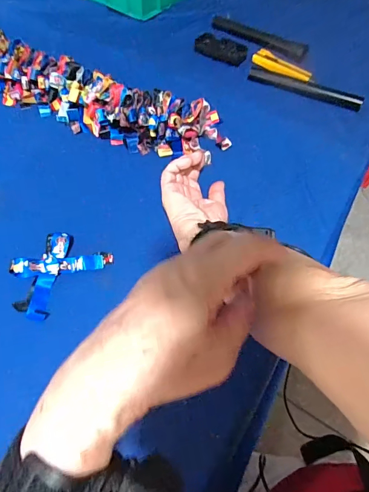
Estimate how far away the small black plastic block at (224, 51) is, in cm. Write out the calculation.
Edge pixels: (194, 40), (246, 57)
Real span ≈ 11.6 cm
Span in pixels = sqrt((246 - 194)^2 + (57 - 40)^2) = 55 px
Focal length ≈ 360 px
Depth = focal length * real span / span in pixels = 360 * 11.6 / 55 = 75.9 cm
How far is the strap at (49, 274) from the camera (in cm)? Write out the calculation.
Edge pixels: (27, 316), (105, 252)
Real span ≈ 13.3 cm
Span in pixels = sqrt((105 - 27)^2 + (316 - 252)^2) = 101 px
Depth = focal length * real span / span in pixels = 360 * 13.3 / 101 = 47.4 cm
